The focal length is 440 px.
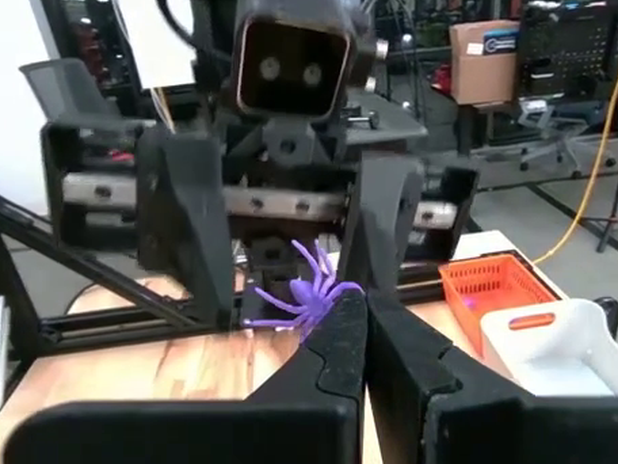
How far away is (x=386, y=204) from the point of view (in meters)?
0.164

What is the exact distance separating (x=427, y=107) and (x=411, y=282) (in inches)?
117.31

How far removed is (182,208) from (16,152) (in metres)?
3.468

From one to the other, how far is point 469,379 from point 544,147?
3.798m

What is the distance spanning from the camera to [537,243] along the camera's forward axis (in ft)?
7.755

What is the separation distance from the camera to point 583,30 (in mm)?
1896

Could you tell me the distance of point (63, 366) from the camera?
612mm

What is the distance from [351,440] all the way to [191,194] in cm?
12.6

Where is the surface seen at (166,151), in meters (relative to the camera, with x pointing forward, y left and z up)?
(0.157, 0.050, 0.029)

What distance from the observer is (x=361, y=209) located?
16.0 centimetres

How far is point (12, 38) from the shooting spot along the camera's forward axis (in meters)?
2.894

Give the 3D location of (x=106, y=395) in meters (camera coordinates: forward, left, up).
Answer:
(0.553, 0.252, -0.203)

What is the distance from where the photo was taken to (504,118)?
3506 mm

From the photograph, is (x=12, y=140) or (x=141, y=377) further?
(x=12, y=140)

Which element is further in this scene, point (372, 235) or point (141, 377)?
point (141, 377)

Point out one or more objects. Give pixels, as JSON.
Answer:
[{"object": "purple spider trinket", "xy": [297, 293]}]

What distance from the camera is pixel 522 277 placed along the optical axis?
60.8 centimetres

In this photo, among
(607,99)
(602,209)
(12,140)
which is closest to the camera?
(607,99)
